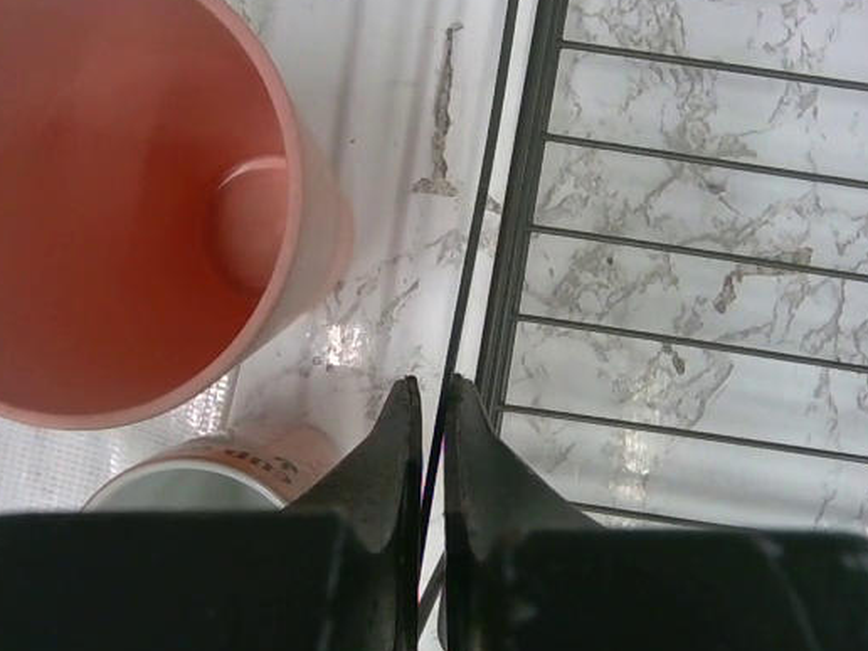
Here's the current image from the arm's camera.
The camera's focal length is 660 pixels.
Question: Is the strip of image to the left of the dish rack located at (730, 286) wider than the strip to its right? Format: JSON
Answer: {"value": "yes"}

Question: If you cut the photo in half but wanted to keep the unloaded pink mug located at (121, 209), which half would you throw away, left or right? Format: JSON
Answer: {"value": "right"}

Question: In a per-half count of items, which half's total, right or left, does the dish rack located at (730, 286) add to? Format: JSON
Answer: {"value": "right"}

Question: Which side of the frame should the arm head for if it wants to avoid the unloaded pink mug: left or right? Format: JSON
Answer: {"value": "right"}

